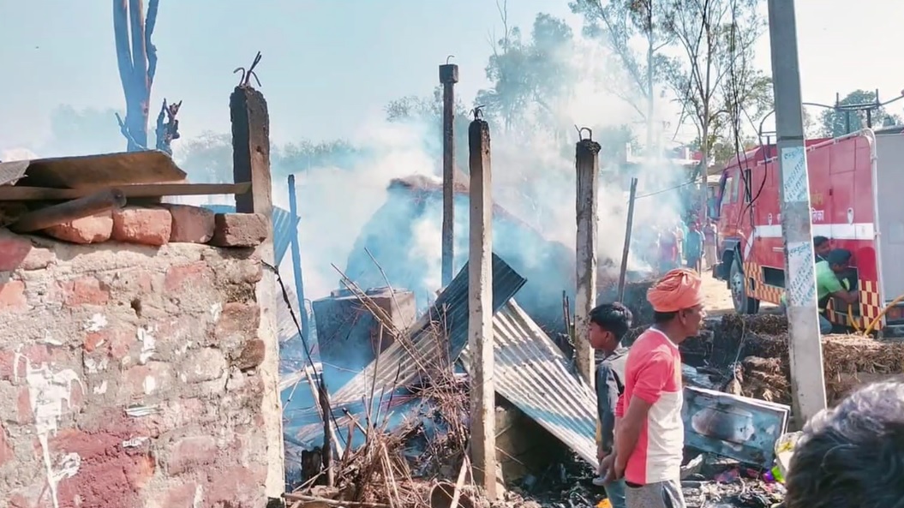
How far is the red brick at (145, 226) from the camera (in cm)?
236.9
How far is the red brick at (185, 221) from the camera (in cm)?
257.6
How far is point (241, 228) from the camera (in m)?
2.760
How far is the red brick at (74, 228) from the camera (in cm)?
218.4
